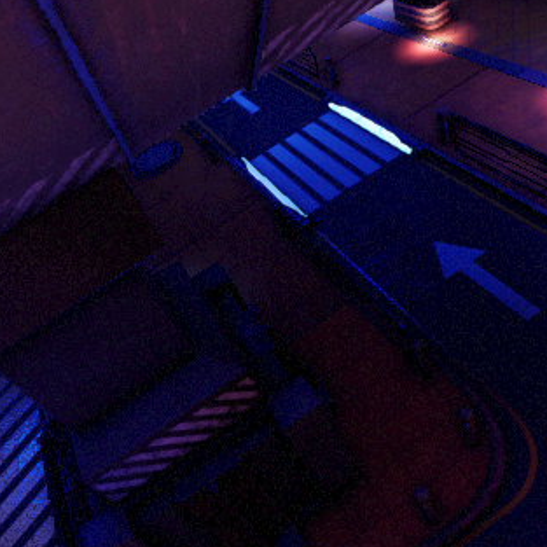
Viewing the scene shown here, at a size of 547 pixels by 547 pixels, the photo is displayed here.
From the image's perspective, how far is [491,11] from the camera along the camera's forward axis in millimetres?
19086

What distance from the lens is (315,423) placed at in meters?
8.66

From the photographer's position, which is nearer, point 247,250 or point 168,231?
point 247,250

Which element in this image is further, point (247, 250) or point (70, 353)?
point (247, 250)

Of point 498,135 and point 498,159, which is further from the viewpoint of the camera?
point 498,159

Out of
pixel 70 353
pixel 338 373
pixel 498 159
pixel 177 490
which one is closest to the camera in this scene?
pixel 70 353

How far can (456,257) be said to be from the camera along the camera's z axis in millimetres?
13050

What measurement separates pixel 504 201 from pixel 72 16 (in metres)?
12.6

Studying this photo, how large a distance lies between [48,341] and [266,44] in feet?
14.1

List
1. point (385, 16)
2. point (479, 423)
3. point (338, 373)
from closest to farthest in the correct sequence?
1. point (479, 423)
2. point (338, 373)
3. point (385, 16)

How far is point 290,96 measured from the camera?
2018 centimetres

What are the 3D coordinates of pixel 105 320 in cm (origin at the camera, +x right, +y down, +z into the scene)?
(-211, 56, 690)

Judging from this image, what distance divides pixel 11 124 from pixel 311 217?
40.5ft

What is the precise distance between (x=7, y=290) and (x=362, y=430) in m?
7.40

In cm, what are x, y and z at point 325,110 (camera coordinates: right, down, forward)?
(173, -560, 1882)

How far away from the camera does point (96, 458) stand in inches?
306

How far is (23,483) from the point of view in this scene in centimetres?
1287

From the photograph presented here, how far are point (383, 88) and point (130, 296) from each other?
1408cm

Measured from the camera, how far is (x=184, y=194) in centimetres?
1798

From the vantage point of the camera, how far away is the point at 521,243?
12731 millimetres

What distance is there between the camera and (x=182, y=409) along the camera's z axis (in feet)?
26.0

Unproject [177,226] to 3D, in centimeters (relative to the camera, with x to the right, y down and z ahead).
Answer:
(-300, -151, 1699)

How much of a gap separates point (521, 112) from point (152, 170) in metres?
11.8
